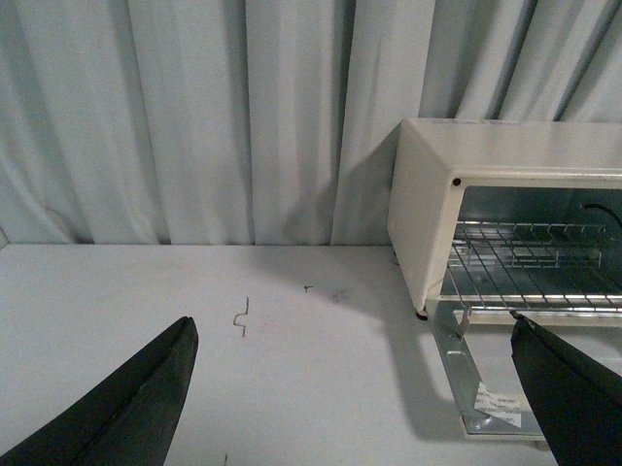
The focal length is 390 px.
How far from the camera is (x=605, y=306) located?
1.408 feet

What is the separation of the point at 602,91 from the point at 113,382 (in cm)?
62.6

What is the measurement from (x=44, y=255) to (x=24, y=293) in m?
0.09

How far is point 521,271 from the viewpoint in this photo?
19.74 inches

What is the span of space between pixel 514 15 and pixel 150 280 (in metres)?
0.57

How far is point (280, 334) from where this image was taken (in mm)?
459

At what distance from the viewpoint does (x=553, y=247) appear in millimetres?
532

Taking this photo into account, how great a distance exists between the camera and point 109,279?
1.776 feet

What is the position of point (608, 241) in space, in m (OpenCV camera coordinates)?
(0.390, 0.003, 0.503)

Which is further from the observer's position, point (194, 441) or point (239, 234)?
point (239, 234)

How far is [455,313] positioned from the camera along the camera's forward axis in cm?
41.8

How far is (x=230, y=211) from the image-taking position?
1.898 ft

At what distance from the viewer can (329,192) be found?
0.56 metres

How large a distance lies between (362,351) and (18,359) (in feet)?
1.23

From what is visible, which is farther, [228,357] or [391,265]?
[391,265]

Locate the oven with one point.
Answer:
[505, 156]

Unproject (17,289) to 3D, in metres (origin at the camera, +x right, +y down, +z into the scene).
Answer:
(-0.395, 0.069, 0.516)
